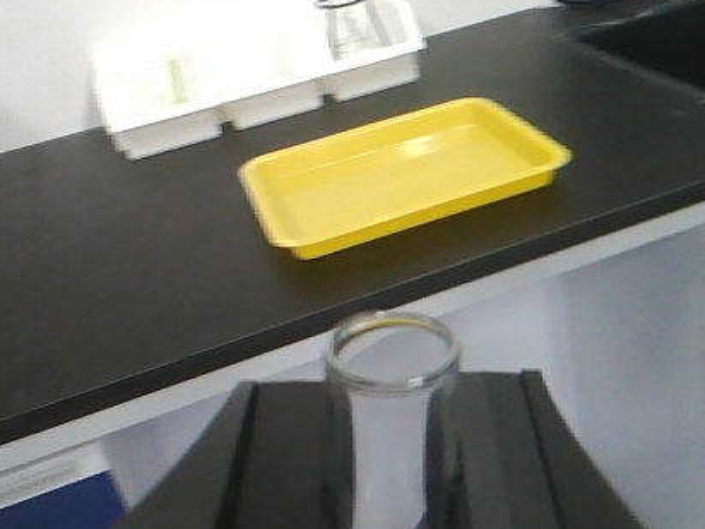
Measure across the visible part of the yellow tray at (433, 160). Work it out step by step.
Actual size ≈ 33.2 cm
Endpoints: (257, 216), (536, 128)
Size in pixels = √((536 - 257)² + (216 - 128)²) = 293 px
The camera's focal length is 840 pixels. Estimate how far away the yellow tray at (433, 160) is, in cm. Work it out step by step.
Distance from the camera = focal length · actual size / size in pixels = 840 · 33.2 / 293 = 95.2 cm
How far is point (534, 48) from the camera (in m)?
1.32
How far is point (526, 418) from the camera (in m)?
0.11
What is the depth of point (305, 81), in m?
1.21
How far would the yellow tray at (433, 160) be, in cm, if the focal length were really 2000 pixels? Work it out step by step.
Distance from the camera = focal length · actual size / size in pixels = 2000 · 33.2 / 293 = 226.6 cm
